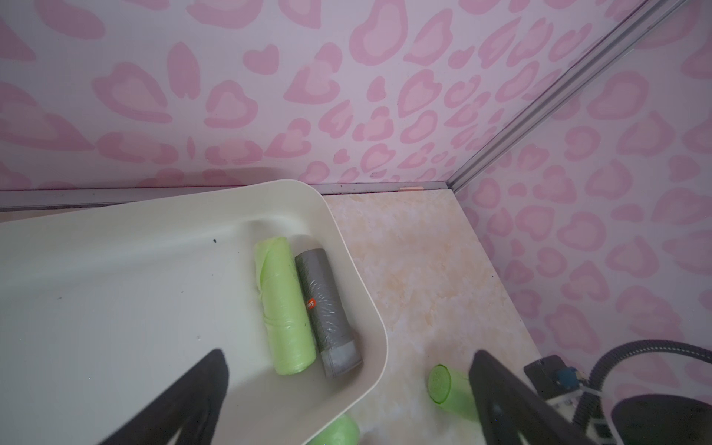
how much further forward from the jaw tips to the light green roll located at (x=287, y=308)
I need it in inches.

5.9 inches

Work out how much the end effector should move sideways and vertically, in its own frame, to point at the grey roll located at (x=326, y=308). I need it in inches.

1.1 inches to the left; 5.6 inches down

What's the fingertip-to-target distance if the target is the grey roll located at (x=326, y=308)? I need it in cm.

22.2 centimetres

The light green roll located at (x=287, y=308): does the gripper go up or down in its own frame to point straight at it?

down

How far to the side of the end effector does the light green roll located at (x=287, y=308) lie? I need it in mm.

69 millimetres to the left

